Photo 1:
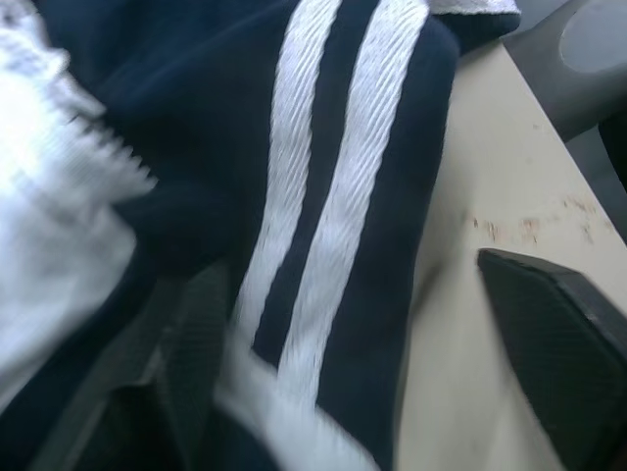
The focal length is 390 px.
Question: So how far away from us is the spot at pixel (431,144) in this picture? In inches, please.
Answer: 3.6

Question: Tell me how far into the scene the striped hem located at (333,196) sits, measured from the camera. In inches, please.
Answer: 3.5

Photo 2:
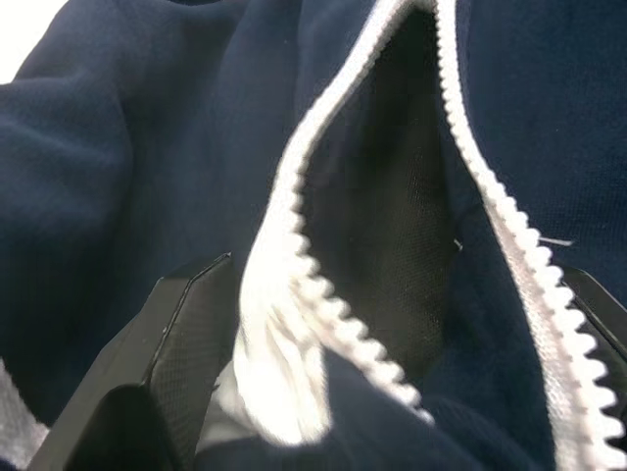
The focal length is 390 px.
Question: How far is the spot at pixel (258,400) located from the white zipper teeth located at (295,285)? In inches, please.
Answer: 0.9

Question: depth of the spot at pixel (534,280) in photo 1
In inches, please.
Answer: 3.1

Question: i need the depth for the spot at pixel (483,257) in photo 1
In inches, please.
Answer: 4.1

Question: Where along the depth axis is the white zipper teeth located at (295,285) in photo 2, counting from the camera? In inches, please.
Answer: 2.7

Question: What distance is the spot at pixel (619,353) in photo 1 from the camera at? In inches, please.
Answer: 2.3

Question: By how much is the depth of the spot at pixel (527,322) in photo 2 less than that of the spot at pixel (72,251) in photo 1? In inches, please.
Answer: 0.8

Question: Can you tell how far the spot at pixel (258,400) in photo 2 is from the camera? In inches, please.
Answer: 2.8

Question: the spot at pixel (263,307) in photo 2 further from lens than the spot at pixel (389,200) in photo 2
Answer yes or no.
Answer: no

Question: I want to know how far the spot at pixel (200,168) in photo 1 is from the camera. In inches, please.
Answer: 3.7

